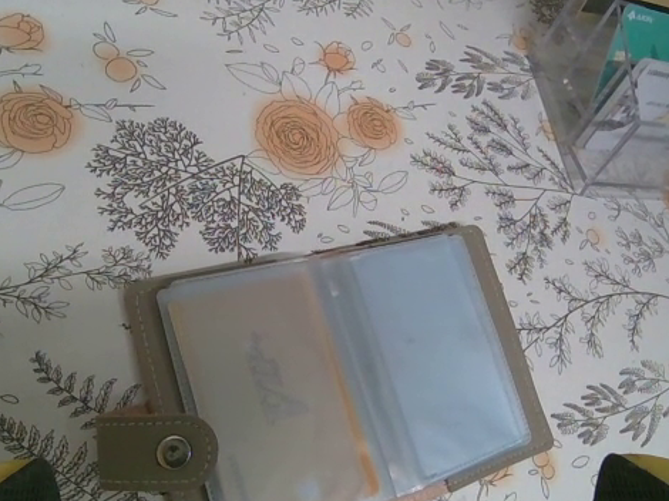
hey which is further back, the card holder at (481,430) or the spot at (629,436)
The spot at (629,436) is further away.
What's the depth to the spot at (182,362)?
It's about 7.1 in away.
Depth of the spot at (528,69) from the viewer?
13.4 in, roughly.
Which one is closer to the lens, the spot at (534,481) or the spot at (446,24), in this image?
Closer: the spot at (534,481)
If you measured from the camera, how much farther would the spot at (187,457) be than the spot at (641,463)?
Approximately 2.9 in.
